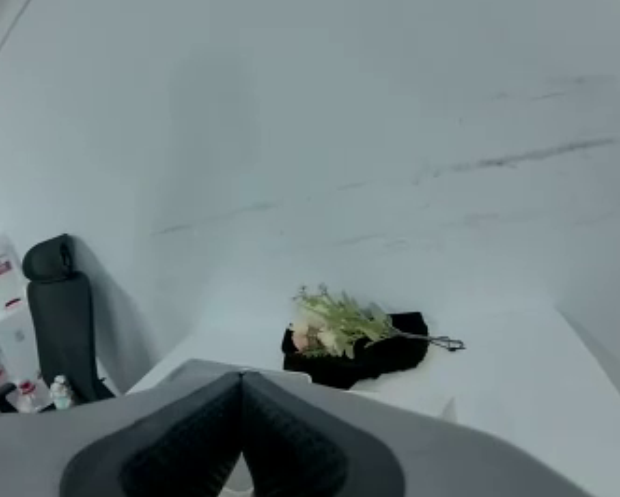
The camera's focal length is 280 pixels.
What depth does the camera see pixel (426, 118) at?

about 0.486 m

What depth does the camera see pixel (62, 279) at?

about 0.805 m

What depth does the camera see pixel (161, 169) at?

about 0.643 m

